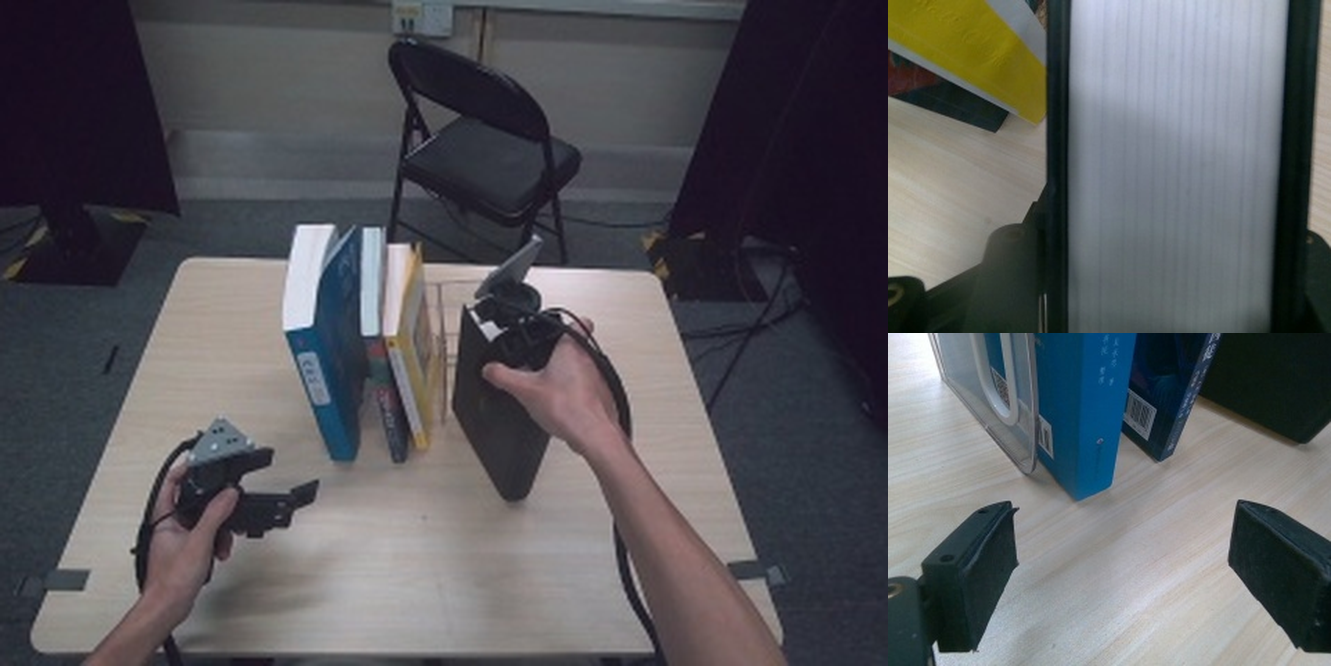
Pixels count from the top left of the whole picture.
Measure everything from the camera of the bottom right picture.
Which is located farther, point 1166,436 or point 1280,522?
point 1166,436

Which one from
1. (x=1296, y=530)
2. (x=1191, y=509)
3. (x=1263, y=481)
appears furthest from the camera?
(x=1263, y=481)

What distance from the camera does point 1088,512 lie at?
19.4 cm

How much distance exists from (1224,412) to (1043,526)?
216 millimetres

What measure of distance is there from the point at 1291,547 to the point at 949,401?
24.3cm

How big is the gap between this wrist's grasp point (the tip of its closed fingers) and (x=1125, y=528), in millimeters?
81

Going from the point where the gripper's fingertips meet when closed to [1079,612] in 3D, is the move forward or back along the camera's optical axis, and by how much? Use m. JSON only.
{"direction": "forward", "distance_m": 0.043}

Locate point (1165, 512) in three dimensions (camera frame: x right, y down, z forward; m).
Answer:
(0.038, 0.009, 0.208)

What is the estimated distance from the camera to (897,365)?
238 millimetres

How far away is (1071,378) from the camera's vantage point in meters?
0.12

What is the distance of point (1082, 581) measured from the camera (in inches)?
6.55

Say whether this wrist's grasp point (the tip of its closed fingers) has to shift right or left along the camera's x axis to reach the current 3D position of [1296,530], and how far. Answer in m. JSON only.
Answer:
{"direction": "right", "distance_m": 0.045}

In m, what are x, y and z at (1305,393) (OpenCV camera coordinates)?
(0.153, -0.083, 0.242)

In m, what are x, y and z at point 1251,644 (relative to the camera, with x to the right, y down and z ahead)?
(0.077, 0.079, 0.166)

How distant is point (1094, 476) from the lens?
17.9 centimetres

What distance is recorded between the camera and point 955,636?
6.6 centimetres

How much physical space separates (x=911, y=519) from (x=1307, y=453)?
32.5 centimetres

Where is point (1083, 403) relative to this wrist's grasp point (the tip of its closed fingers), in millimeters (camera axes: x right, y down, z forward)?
(-14, -49, 15)

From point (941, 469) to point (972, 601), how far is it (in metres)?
0.15

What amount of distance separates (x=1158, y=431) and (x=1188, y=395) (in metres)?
0.03

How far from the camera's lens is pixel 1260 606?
0.594 feet

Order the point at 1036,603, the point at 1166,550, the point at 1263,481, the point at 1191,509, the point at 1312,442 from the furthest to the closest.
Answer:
the point at 1312,442 > the point at 1263,481 > the point at 1191,509 > the point at 1166,550 > the point at 1036,603

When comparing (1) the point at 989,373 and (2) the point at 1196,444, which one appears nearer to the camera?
(1) the point at 989,373

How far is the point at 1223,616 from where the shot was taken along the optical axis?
0.566 feet

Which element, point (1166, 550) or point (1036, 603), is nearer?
point (1036, 603)

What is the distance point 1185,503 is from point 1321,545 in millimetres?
145

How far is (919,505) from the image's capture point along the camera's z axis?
17.1 centimetres
